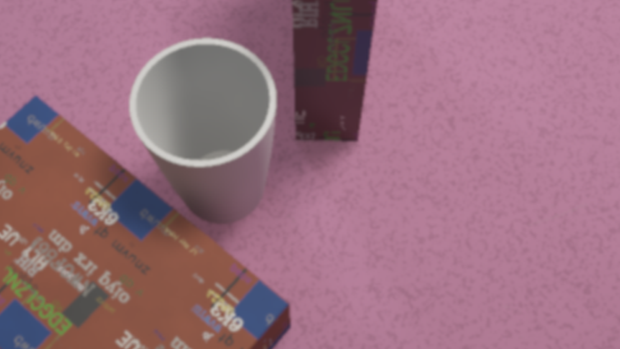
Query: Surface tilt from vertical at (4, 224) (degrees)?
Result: 90°
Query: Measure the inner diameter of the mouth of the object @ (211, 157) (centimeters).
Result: 8.9 cm
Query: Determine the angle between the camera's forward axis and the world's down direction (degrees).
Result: 25°
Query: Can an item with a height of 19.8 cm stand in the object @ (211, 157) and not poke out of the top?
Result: no
